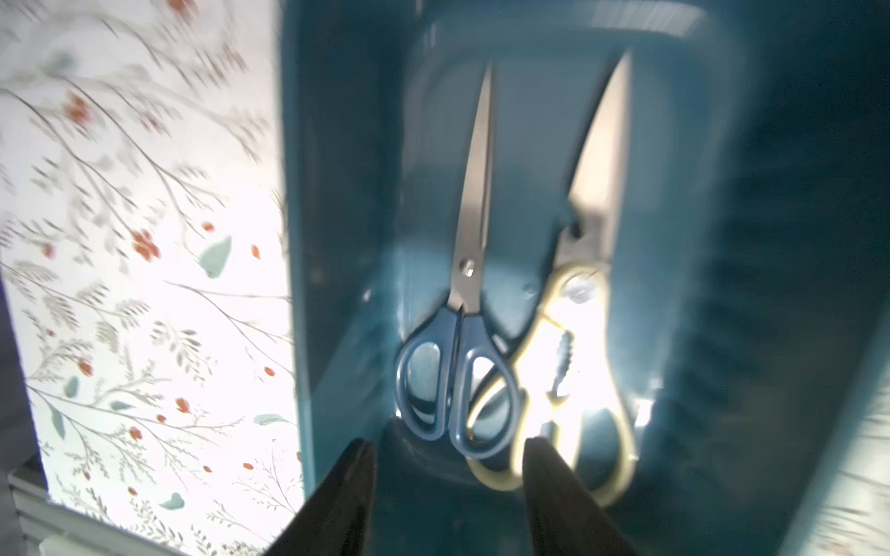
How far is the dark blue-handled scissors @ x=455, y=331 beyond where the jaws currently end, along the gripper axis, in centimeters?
6.3 cm

